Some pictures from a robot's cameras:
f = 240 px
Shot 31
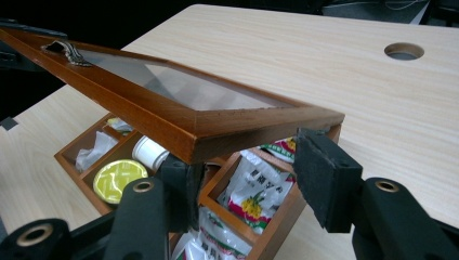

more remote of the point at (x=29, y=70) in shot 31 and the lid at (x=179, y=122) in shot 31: The point at (x=29, y=70) in shot 31
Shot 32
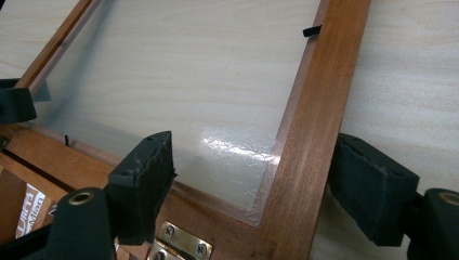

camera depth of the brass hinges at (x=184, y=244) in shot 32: 8.7 centimeters
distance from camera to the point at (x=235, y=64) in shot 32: 16.0 centimeters
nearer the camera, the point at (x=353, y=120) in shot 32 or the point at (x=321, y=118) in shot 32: The point at (x=321, y=118) in shot 32
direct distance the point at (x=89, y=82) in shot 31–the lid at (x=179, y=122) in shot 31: 5.9 centimeters
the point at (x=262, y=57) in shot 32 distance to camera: 15.3 centimeters
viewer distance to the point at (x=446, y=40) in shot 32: 11.2 centimeters
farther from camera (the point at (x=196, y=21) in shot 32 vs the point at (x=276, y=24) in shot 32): The point at (x=196, y=21) in shot 32
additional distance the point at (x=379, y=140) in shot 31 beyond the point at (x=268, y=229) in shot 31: 9.3 centimeters
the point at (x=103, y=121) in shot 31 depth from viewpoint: 30.1 centimeters
